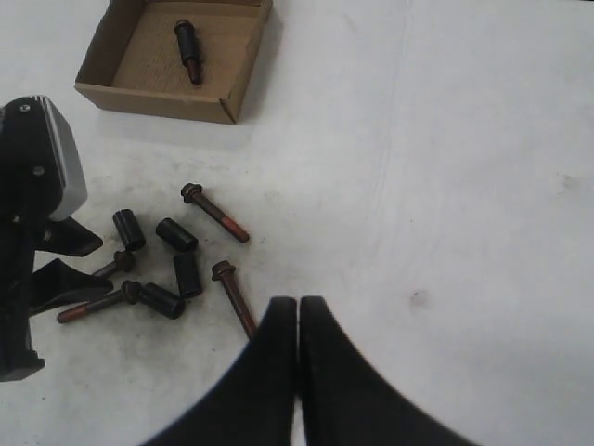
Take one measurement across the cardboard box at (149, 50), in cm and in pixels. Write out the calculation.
Actual size: about 16.5 cm
Edge pixels: (90, 44), (253, 62)
Size in the image = sqrt((253 - 90)^2 + (62 - 44)^2) = 164 px
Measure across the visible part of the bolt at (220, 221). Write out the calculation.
Actual size: about 7.3 cm
Edge pixels: (185, 186), (242, 243)
Size in the image = sqrt((242 - 185)^2 + (243 - 186)^2) = 81 px
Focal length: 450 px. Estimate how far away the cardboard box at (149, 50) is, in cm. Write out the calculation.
Depth = focal length * actual size / size in the image = 450 * 16.5 / 164 = 45.3 cm
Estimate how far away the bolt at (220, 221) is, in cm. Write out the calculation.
Depth = focal length * actual size / size in the image = 450 * 7.3 / 81 = 40.6 cm
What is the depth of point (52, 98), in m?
0.486
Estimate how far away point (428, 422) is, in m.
0.066
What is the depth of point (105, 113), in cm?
46.7
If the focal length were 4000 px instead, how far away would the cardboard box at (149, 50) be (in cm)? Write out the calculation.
Depth = focal length * actual size / size in the image = 4000 * 16.5 / 164 = 402.4 cm
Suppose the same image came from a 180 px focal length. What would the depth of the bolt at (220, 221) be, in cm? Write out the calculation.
Depth = focal length * actual size / size in the image = 180 * 7.3 / 81 = 16.2 cm
